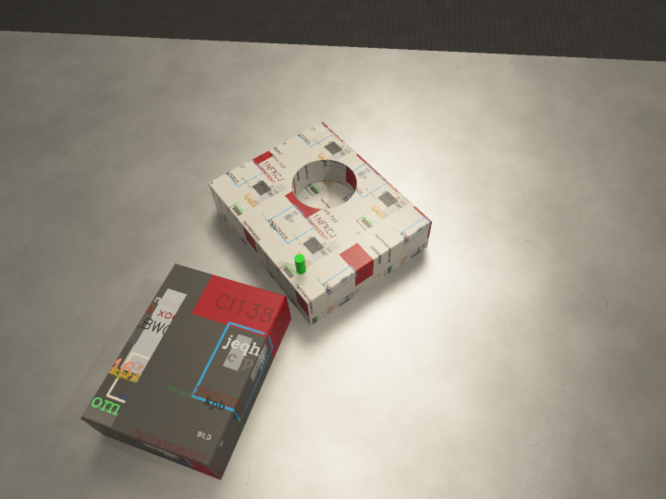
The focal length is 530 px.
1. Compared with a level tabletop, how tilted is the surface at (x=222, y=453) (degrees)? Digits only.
90
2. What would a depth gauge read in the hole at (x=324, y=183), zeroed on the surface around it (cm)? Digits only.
2
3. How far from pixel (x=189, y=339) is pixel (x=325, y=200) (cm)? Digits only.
14
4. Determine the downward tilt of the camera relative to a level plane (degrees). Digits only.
55
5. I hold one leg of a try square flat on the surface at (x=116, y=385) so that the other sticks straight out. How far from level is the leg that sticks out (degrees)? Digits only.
90
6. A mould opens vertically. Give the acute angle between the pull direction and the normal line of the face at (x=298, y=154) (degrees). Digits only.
0
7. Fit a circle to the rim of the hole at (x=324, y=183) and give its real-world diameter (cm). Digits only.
4
